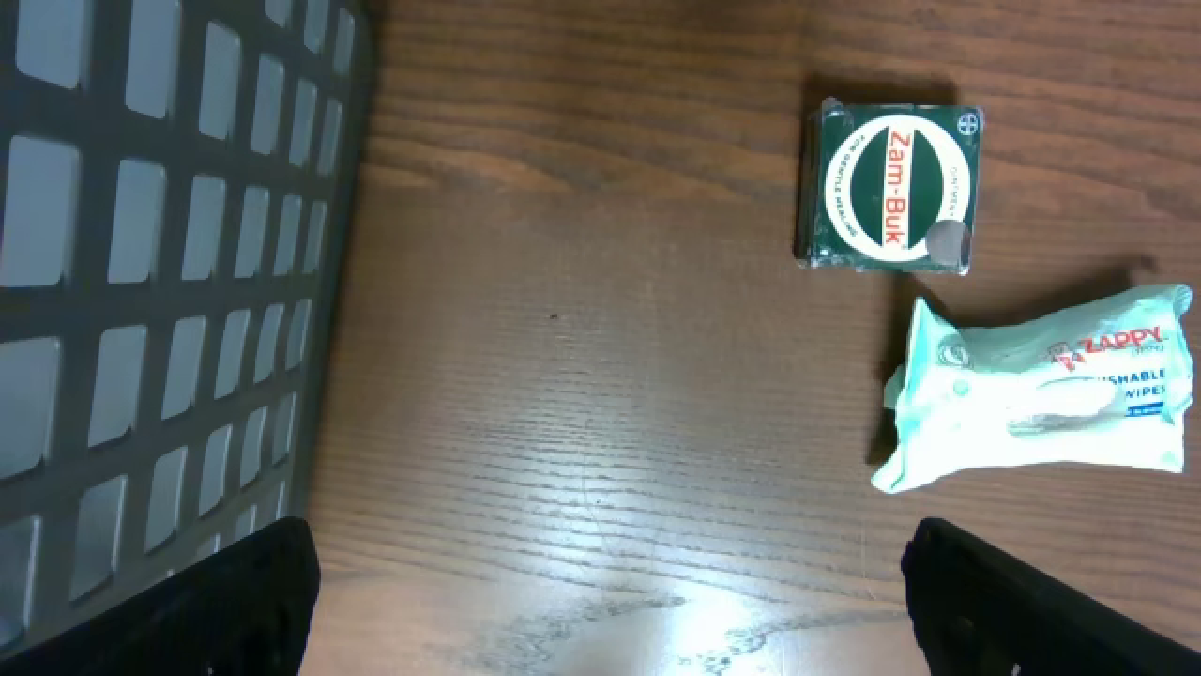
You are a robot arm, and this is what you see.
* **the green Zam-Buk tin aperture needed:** 2.6 inches
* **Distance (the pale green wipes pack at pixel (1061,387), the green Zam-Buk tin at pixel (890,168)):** 4.1 inches
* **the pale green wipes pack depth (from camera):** 8.9 inches
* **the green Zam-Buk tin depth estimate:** 9.2 inches
